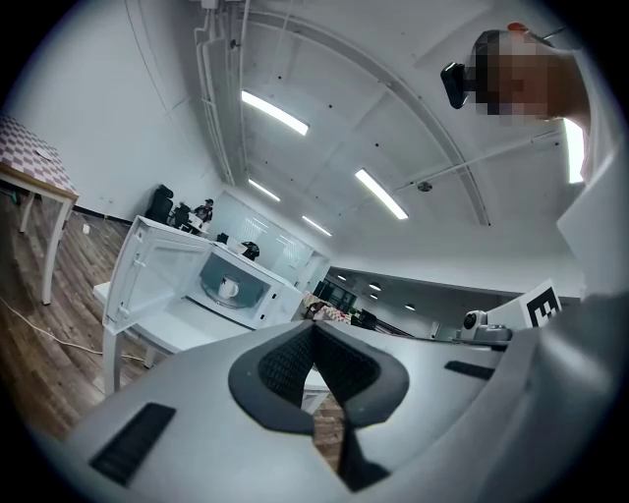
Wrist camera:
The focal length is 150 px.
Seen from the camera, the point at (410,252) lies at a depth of 3324 millimetres.
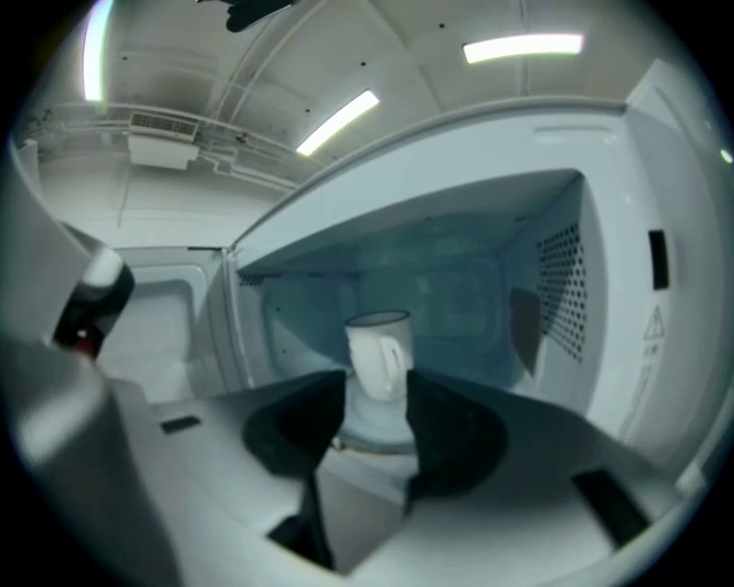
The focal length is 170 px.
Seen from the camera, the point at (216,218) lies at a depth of 2036 millimetres.
